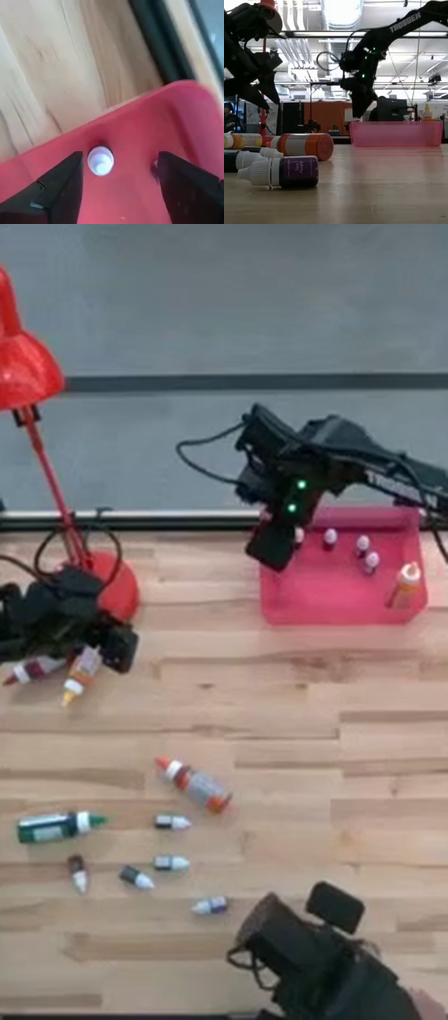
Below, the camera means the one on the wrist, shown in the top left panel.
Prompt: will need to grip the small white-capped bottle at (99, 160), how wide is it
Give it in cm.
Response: 1.7 centimeters.

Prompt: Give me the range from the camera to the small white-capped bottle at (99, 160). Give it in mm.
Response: 143 millimeters.

